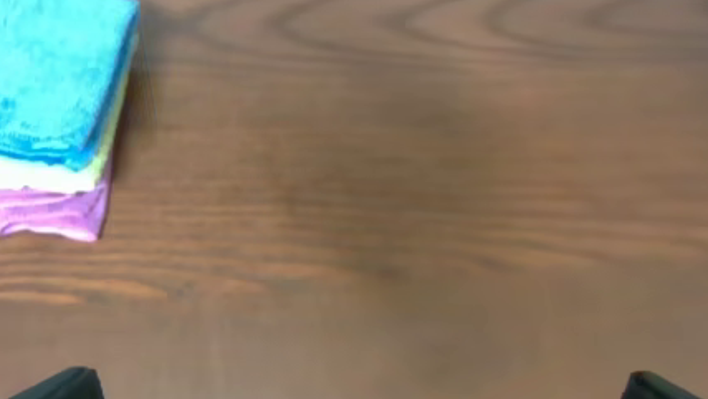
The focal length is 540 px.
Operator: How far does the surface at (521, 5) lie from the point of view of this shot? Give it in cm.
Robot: 54
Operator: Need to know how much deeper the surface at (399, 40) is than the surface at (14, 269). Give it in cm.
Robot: 11
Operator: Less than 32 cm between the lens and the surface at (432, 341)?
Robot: no
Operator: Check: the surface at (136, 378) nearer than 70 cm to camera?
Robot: yes
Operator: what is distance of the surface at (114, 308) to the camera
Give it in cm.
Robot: 39
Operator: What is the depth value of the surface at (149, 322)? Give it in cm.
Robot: 39
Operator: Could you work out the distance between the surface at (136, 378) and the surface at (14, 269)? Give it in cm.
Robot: 13
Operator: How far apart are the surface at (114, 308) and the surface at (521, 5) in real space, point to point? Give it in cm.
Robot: 46
